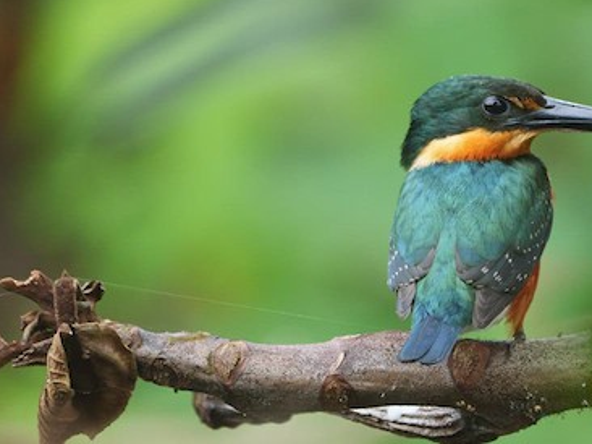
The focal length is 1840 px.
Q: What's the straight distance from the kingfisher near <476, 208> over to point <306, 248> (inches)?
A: 2.3
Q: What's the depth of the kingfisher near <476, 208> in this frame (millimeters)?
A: 479
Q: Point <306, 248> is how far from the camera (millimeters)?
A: 438
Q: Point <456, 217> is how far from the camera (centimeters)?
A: 47.3
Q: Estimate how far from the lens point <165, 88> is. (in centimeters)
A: 46.0
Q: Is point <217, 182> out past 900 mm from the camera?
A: nope
